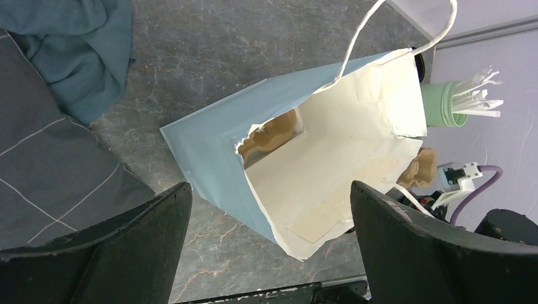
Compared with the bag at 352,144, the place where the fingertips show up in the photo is lower.
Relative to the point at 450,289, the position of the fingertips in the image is higher.
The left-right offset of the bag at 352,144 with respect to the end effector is 11.4 cm right.
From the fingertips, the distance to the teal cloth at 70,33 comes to 29.5 cm.
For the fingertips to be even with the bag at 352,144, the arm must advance 17.4 cm.
